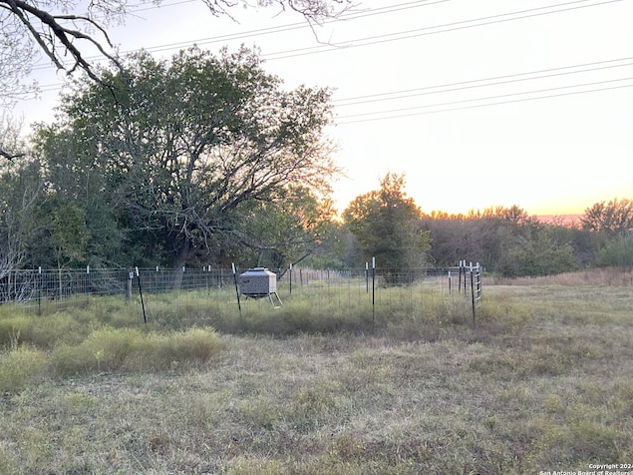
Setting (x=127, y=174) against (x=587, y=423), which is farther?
(x=127, y=174)

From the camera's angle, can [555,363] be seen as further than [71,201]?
No

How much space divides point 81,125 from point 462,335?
17307mm

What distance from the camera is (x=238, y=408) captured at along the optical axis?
501 centimetres

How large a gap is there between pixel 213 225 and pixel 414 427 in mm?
16316

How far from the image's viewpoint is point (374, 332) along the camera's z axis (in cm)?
958

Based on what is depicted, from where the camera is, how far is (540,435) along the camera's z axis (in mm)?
4049

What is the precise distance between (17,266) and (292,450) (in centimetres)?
1326

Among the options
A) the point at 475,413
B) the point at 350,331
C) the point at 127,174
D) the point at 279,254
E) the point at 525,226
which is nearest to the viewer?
the point at 475,413

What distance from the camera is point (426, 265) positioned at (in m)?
26.6

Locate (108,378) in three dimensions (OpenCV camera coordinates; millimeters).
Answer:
(-2896, 1960, 6620)

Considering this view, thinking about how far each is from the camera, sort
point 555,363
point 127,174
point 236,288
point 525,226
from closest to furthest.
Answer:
point 555,363, point 236,288, point 127,174, point 525,226

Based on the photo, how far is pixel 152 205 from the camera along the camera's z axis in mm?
18866

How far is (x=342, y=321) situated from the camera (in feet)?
32.7

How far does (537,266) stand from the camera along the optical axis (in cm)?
3473

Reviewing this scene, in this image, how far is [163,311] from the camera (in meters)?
11.3

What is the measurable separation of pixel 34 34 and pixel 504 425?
6986mm

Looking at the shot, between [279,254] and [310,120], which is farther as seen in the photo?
[279,254]

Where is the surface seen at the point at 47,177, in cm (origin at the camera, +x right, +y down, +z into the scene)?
(-901, -202, 1595)

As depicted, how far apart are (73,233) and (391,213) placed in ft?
44.7

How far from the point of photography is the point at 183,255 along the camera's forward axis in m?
21.2

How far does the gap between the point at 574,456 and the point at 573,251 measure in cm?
4147

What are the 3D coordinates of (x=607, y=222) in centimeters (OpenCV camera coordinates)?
(2790, -148, 4560)
